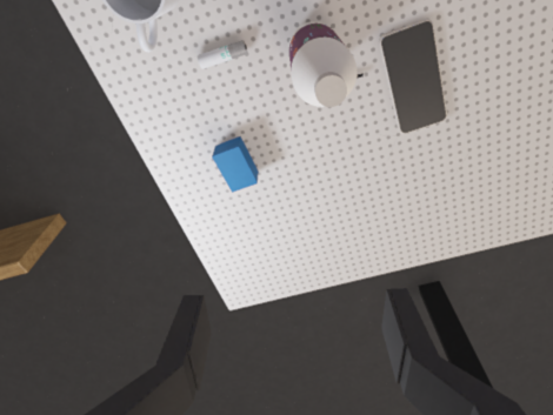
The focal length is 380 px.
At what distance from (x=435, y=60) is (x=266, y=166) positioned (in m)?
0.289

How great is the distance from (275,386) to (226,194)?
2.329m

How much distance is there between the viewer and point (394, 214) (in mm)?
656

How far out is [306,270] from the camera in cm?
73.1

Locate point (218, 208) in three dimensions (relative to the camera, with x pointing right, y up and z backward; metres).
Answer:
(-0.098, -0.001, -0.649)

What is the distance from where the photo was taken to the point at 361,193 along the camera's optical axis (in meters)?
0.631

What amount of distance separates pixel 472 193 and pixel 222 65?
0.456 meters

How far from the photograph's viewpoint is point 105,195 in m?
1.756

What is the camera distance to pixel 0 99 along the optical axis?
1503mm

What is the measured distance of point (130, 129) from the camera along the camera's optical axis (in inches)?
22.37

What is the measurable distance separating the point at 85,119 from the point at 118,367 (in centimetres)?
166.0

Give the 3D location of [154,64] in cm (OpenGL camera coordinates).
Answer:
(-16.5, 19.6, -51.4)

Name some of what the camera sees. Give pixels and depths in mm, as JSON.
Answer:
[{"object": "block", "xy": [235, 164], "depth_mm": 557}, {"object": "phone", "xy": [413, 75], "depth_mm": 512}, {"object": "bottle", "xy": [320, 65], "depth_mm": 360}, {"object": "battery", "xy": [222, 54], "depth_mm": 488}]

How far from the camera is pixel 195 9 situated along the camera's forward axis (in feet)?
1.558

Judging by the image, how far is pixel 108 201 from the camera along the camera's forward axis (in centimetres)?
177.4
